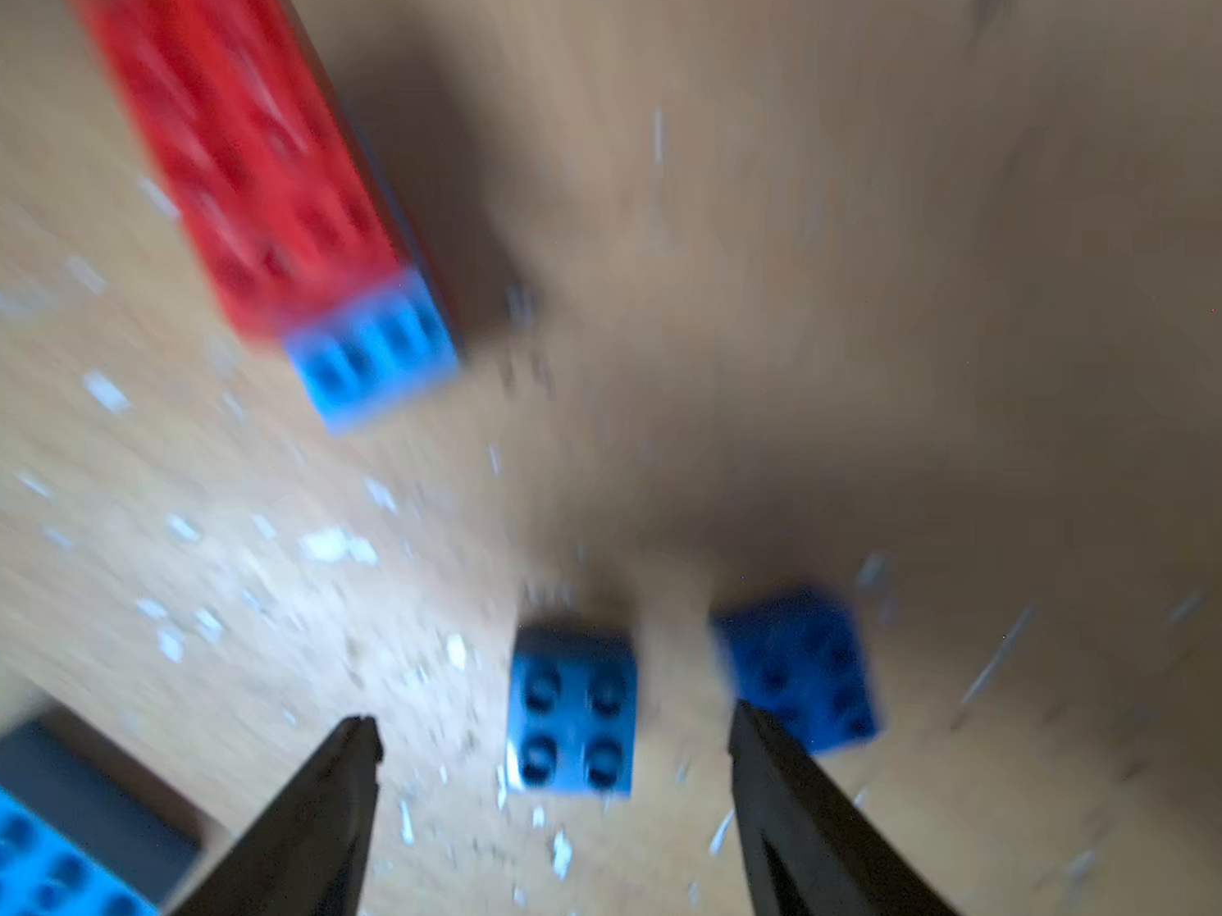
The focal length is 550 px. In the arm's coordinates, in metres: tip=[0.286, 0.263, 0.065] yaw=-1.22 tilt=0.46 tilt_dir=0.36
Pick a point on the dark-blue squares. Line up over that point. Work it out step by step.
Dark-blue squares: at (569, 713)
Spot straight below the gripper: (540, 644)
Gap right in the picture ≈ 0.007 m
Gap up in the picture ≈ -0.014 m
Picture right, in the arm's axes = (cos(yaw), sin(yaw)) = (cos(-1.22), sin(-1.22)) = (0.344, -0.939)
Picture up, in the arm's axes = (-sin(yaw), cos(yaw)) = (0.939, 0.344)
Move = gap right × picture right + gap up × picture up = 0.007 × (0.344, -0.939) + (-0.014) × (0.939, 0.344) = (-0.011, -0.011) m
New position = tip + move = (0.286, 0.263) + (-0.011, -0.011) = (0.275, 0.252) m
Distance to move = √((-0.011)² + (-0.011)²) = 0.016 m
Lined up to begin with (within 0.02 m)? 0.016 < 0.02, so yes
